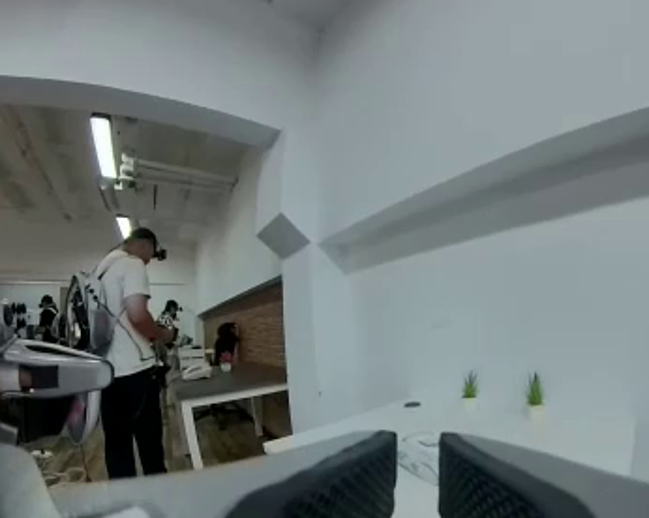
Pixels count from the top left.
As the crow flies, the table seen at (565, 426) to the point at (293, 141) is 1.72 m.
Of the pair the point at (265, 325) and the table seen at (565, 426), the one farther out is the point at (265, 325).
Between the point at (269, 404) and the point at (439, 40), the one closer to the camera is the point at (439, 40).
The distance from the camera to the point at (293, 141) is 1.57 m.
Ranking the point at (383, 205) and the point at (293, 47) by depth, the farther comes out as the point at (293, 47).
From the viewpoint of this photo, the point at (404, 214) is 1.10 m away.
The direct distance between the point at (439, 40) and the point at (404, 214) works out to 0.70 m.
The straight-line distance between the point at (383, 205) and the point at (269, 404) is 2.29 m.
